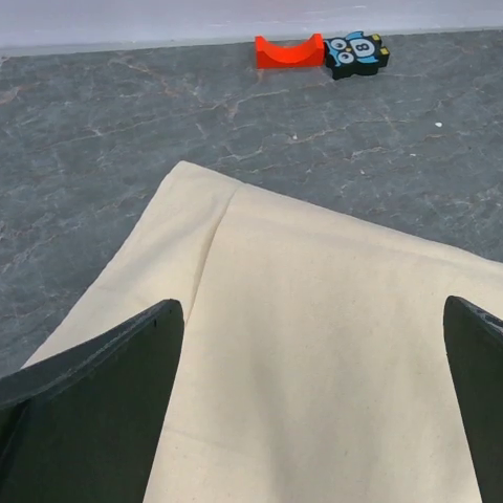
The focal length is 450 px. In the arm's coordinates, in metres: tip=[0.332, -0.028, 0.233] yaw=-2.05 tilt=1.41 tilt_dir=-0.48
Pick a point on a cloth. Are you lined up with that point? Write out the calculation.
Cloth: at (314, 418)
Where the gripper would land if it went straight down: (302, 401)
Gap right in the picture ≈ 0.007 m
Gap up in the picture ≈ -0.010 m
Picture right, in the arm's axes = (cos(yaw), sin(yaw)) = (cos(-2.05), sin(-2.05)) = (-0.461, -0.887)
Picture up, in the arm's axes = (-sin(yaw), cos(yaw)) = (0.887, -0.461)
Move = gap right * picture right + gap up * picture up = 0.007 * (-0.461, -0.887) + (-0.010) * (0.887, -0.461) = (-0.012, -0.002) m
New position = tip + move = (0.332, -0.028) + (-0.012, -0.002) = (0.320, -0.030) m
Distance to move = sqrt((-0.012)^2 + (-0.002)^2) = 0.012 m
Lined up (within 0.02 m)? 0.012 < 0.02, so yes
